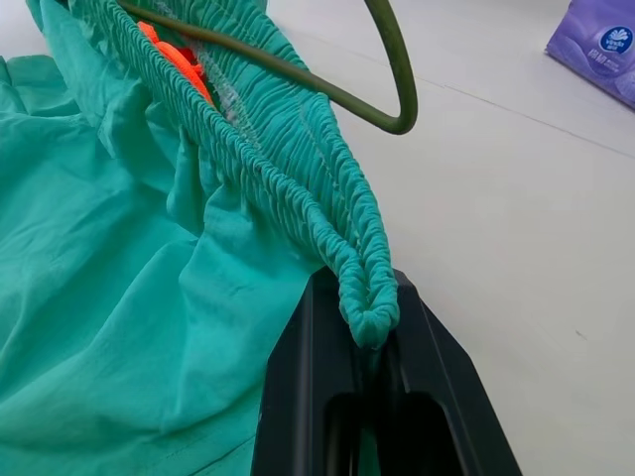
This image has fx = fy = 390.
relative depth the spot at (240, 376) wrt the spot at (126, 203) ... -7 centimetres
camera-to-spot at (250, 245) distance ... 11 centimetres
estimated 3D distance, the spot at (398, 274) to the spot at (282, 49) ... 8 centimetres
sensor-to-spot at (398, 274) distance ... 7 centimetres
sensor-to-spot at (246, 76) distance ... 12 centimetres
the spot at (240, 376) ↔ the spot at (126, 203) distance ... 11 centimetres
